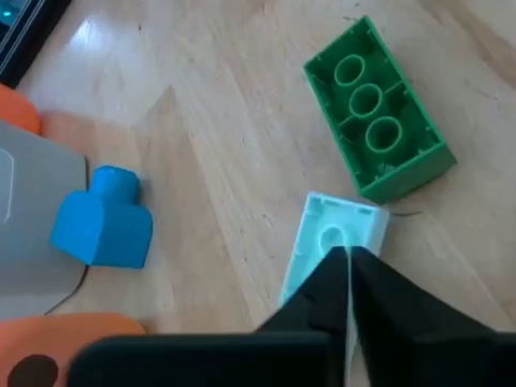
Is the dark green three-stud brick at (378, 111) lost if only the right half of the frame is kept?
no
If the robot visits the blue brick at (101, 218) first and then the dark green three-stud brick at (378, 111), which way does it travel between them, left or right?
right
